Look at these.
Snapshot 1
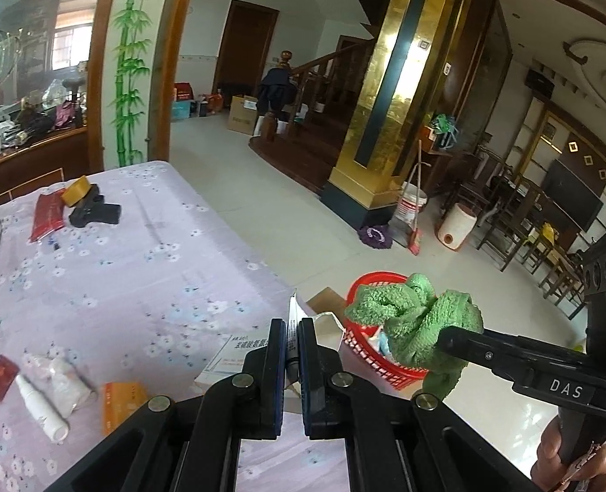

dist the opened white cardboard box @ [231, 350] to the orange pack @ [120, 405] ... 183 millimeters
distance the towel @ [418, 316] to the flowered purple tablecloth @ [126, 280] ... 387 millimeters
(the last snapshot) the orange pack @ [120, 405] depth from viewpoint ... 193 millimeters
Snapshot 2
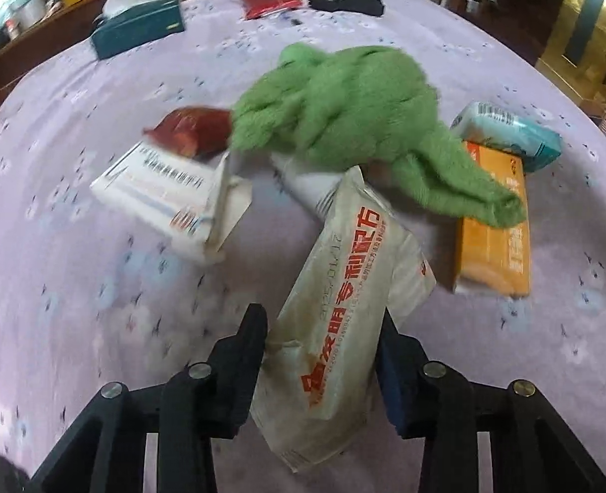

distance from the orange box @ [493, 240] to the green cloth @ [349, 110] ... 100 millimeters
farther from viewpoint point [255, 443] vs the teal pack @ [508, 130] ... the teal pack @ [508, 130]
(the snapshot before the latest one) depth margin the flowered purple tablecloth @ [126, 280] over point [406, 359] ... 180 millimeters
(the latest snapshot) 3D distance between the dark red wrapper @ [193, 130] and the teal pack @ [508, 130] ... 197 millimeters
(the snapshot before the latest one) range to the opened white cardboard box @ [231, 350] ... 145 millimeters
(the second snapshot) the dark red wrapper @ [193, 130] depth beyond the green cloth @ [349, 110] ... 53 millimeters
